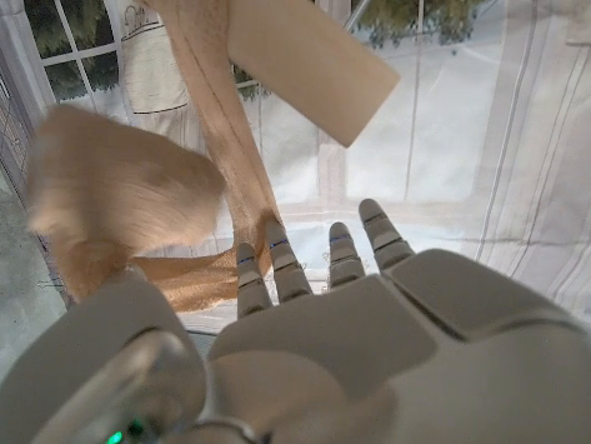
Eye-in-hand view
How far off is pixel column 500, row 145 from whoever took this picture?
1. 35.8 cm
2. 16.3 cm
1
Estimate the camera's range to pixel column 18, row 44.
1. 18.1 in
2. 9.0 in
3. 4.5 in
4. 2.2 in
1
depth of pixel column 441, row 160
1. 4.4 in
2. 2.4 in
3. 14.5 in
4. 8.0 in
3
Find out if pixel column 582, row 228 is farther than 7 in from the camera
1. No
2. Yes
2
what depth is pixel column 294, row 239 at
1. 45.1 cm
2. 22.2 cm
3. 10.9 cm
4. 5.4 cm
1
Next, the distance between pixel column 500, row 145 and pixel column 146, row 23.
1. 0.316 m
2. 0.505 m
2
